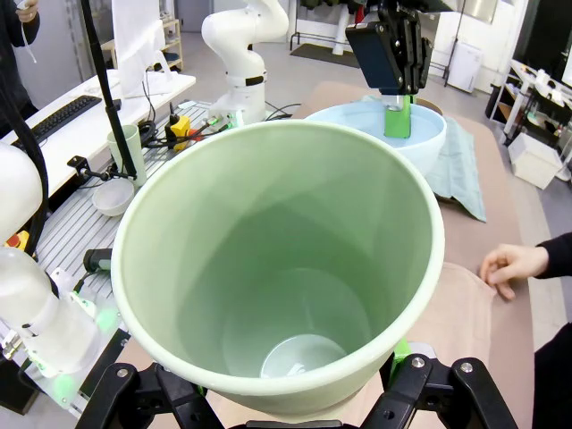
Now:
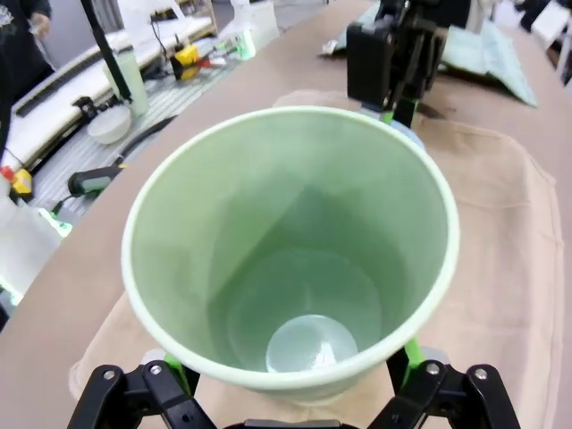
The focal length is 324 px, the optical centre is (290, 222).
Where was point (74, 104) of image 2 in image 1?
[70, 163]
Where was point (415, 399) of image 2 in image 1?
on the gripper
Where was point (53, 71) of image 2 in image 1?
[35, 108]
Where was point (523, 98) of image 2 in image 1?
[476, 216]
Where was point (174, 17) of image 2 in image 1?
[161, 71]
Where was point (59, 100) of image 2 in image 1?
[49, 152]
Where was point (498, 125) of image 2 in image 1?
[454, 248]
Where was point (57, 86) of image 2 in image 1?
[44, 132]
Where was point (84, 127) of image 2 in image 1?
[79, 188]
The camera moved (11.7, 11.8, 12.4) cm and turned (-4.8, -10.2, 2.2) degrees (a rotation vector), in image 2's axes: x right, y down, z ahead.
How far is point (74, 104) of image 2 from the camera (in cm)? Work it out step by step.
Match in image 1: (70, 163)
Lens distortion: too large to triangulate
Depth by eye ≈ 72.8 cm
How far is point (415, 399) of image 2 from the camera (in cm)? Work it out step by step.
Match in image 1: it moves with the camera, so can't triangulate
Depth by eye ≈ 7.7 cm
